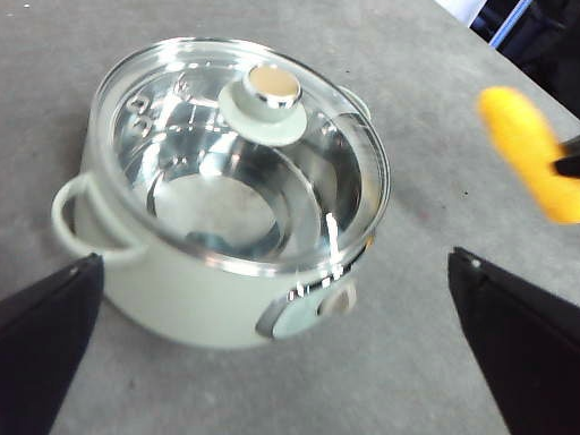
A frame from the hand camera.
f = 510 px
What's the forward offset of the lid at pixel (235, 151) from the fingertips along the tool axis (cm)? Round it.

Roughly 38 centimeters.

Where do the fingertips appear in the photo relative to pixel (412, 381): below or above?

Above.

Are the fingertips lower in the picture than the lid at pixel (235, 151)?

Yes.

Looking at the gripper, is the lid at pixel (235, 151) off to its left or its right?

Left.

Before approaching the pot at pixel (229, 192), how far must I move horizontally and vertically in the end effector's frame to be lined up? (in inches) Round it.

2 inches left / 6 inches down.

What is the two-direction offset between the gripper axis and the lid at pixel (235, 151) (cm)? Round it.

4 centimeters left / 10 centimeters down.

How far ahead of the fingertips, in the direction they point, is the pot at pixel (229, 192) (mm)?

Roughly 373 millimeters.

